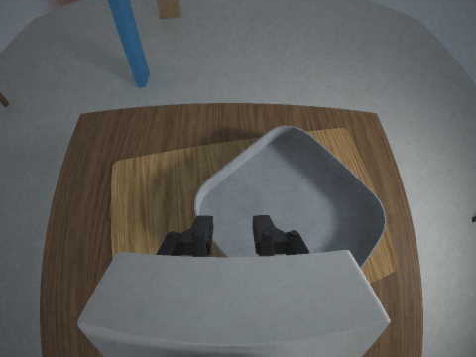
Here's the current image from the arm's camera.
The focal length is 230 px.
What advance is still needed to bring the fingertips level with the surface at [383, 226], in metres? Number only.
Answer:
0.092
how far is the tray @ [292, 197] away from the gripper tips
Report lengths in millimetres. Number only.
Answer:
183
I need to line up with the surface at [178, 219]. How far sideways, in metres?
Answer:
left by 0.072
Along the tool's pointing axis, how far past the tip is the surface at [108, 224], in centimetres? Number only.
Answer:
11.8
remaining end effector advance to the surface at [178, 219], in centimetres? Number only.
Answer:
12.8
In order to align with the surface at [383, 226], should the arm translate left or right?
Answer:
right
